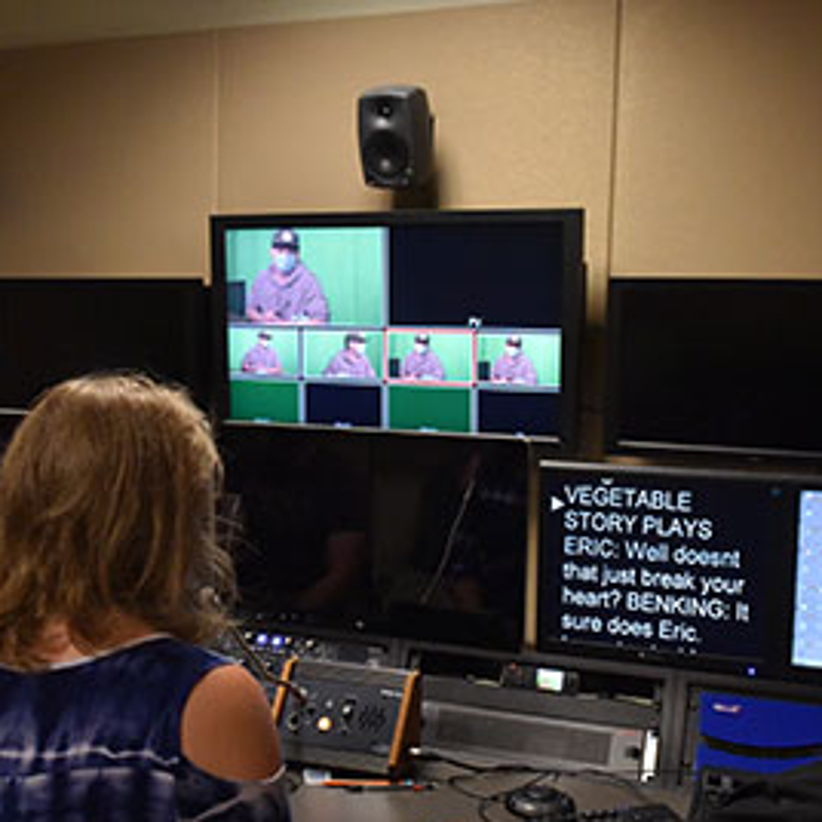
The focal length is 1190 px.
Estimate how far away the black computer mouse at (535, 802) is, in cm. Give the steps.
Opposite edges: (504, 806), (573, 798)
Actual span ≈ 10.6 cm
Span in the image = √((573 − 504)² + (806 − 798)²) = 69 px
Depth = focal length × actual span / span in the image = 1190 × 10.6 / 69 = 182.8 cm
